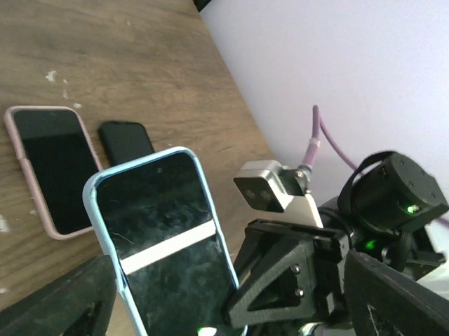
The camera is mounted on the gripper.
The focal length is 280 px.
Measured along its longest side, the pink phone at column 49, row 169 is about 15.3 centimeters.
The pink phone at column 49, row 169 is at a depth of 29.0 centimeters.
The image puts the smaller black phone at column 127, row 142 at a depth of 38.4 centimeters.
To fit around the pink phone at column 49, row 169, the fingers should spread 7.9 centimeters.
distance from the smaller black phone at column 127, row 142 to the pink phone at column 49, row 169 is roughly 11.3 centimeters
